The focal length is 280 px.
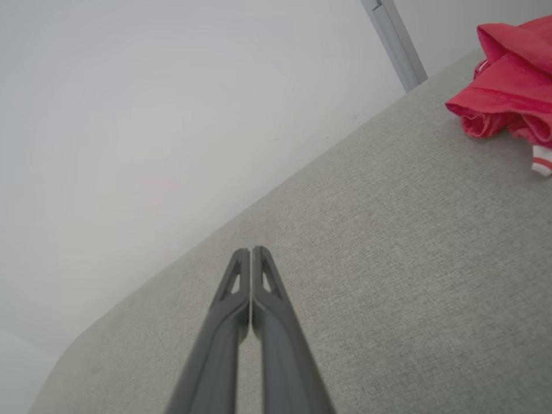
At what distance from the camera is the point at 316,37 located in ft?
1.763

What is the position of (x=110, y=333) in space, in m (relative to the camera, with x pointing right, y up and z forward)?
(-0.283, -0.218, 0.455)

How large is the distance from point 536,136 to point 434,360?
0.160 m

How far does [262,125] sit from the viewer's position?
23.67 inches

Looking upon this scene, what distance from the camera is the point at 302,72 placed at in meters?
0.563

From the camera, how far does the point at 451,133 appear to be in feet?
0.961

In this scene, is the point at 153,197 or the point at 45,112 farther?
the point at 153,197

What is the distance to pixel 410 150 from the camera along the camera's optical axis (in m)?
0.310

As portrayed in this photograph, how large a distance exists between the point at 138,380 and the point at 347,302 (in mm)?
261

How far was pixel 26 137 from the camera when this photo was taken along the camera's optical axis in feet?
1.631

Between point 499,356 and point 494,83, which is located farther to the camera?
point 494,83

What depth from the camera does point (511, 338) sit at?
0.156m

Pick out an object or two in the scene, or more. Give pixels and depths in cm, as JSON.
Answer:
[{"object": "garment", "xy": [544, 92], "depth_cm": 21.0}]

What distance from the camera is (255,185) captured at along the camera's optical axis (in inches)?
26.10

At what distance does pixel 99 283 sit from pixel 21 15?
0.640m

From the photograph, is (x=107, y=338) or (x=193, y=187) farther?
(x=193, y=187)

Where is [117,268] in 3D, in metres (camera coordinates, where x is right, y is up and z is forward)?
(-0.431, -0.170, 0.732)

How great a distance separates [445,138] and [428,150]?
0.020 meters
